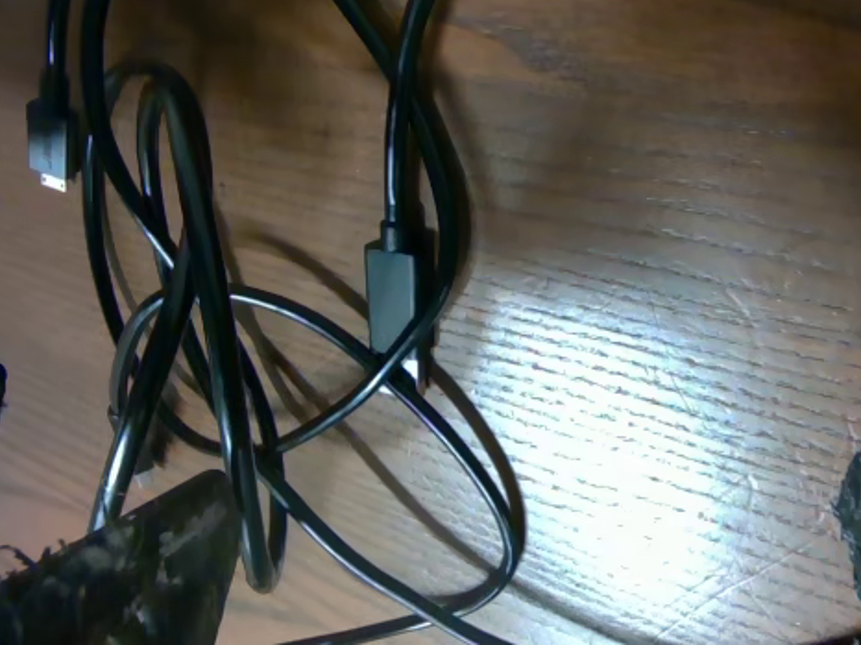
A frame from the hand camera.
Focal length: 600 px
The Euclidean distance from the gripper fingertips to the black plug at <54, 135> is sixteen centimetres.
